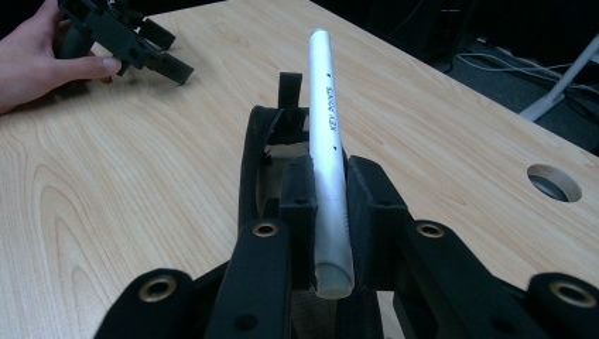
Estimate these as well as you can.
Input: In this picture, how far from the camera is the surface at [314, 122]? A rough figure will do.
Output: roughly 154 mm
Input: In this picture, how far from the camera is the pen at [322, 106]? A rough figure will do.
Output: roughly 161 mm
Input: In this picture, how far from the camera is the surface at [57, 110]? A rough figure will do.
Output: roughly 321 mm
